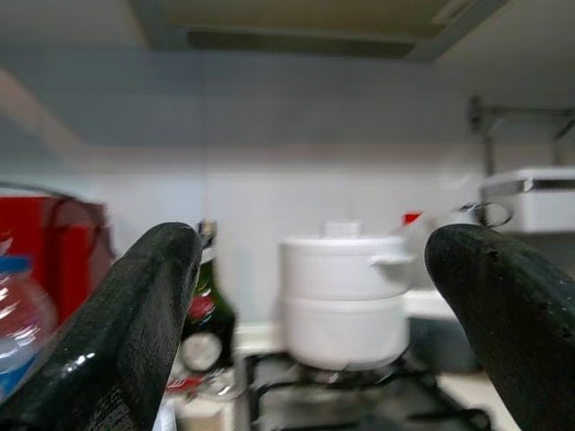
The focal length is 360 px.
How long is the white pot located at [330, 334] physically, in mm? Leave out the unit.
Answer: 165
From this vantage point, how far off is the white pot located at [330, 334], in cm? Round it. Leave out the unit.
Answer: 46
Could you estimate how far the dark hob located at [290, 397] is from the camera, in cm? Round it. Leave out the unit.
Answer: 46
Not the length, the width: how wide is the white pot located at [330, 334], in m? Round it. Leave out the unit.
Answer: 0.09
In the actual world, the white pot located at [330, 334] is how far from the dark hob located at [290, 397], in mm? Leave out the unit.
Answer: 96
